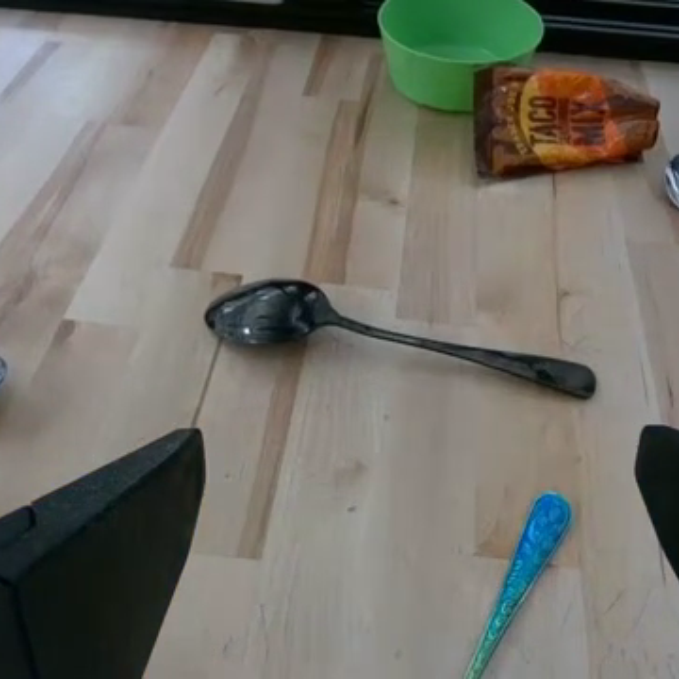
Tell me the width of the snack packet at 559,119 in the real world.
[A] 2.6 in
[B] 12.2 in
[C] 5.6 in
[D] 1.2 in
A
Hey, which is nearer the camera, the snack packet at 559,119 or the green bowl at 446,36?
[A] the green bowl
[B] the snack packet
B
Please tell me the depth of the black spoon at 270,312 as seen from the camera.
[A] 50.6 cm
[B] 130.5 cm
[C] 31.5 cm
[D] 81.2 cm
C
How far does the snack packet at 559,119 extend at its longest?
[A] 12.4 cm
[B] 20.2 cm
A
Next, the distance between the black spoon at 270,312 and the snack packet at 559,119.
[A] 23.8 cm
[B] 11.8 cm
A
